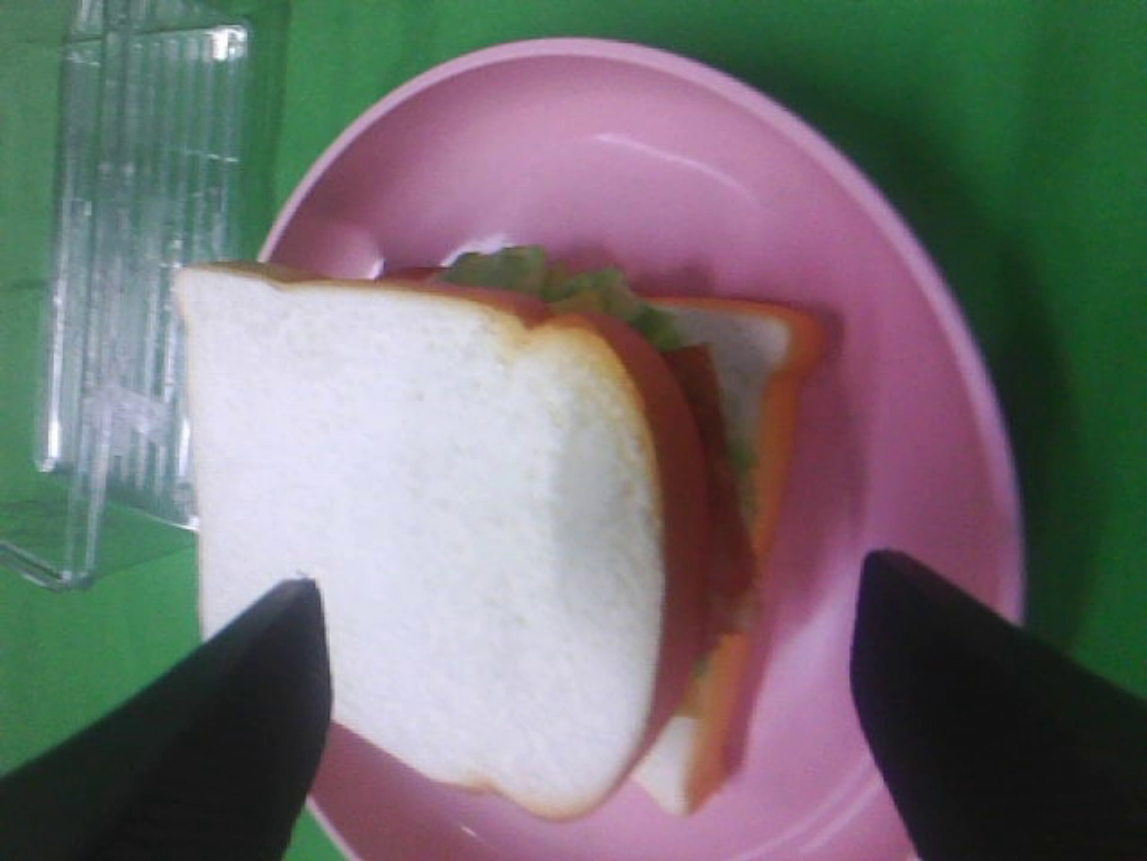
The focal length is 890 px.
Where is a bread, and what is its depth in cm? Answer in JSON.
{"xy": [472, 458], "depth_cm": 17.2}
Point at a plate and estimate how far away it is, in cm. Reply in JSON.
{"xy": [622, 153], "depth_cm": 20.6}
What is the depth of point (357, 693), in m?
0.20
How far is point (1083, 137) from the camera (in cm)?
16.5
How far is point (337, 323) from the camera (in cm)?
18.7
